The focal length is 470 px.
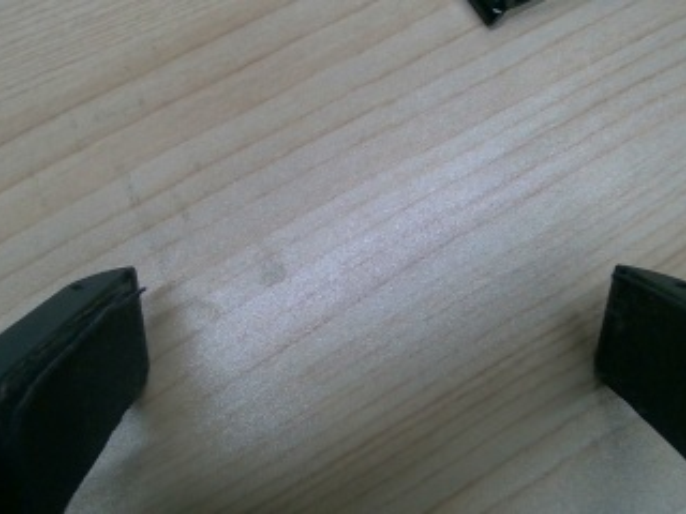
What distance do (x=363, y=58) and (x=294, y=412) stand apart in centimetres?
8.8

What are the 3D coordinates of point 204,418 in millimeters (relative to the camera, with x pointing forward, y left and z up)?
(100, 30, -35)

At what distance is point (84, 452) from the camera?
0.224 ft

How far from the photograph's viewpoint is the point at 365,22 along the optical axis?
12.2cm

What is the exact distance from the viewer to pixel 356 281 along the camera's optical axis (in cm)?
10.8

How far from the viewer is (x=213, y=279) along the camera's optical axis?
107 millimetres

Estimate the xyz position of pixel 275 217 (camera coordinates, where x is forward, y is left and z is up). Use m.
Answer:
(0.110, 0.016, 0.009)

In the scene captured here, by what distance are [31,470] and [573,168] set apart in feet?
0.40

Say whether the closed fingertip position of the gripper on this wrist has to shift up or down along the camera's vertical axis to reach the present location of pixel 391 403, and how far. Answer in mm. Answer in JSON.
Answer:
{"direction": "down", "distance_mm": 25}

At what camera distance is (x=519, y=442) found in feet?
0.34

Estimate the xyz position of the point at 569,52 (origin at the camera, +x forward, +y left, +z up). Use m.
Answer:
(0.120, -0.057, 0.052)

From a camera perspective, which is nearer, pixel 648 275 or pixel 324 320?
pixel 648 275

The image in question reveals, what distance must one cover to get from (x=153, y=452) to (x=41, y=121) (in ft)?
0.28

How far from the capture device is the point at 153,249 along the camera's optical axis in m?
0.11

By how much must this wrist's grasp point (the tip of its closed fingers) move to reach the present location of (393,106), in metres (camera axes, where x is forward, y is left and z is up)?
(0.002, -0.008, 0.045)

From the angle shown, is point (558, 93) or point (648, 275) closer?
point (648, 275)

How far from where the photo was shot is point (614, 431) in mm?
104

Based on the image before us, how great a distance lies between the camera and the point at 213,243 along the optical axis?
0.11 m

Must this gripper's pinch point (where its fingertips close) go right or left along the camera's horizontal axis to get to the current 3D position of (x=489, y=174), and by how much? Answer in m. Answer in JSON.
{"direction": "right", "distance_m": 0.030}

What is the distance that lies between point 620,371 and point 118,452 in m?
0.10

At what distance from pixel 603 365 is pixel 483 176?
1.96 inches

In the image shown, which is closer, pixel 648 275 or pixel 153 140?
pixel 648 275

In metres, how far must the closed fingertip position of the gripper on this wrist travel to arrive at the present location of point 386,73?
0.05

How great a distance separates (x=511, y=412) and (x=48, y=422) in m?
0.09

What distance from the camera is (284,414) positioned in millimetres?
101
